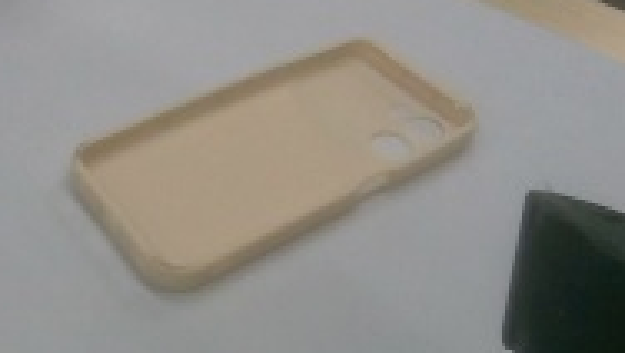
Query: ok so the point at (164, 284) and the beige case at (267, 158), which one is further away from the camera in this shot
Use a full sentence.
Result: When the point at (164, 284) and the beige case at (267, 158) are compared by camera distance, the farther is the beige case at (267, 158).
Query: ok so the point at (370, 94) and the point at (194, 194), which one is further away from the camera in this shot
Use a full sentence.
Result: When the point at (370, 94) and the point at (194, 194) are compared by camera distance, the farther is the point at (370, 94).
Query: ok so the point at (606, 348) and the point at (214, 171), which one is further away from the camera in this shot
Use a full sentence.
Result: When the point at (606, 348) and the point at (214, 171) are compared by camera distance, the farther is the point at (214, 171).
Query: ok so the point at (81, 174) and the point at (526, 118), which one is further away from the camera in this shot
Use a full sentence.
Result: When the point at (81, 174) and the point at (526, 118) are compared by camera distance, the farther is the point at (526, 118).
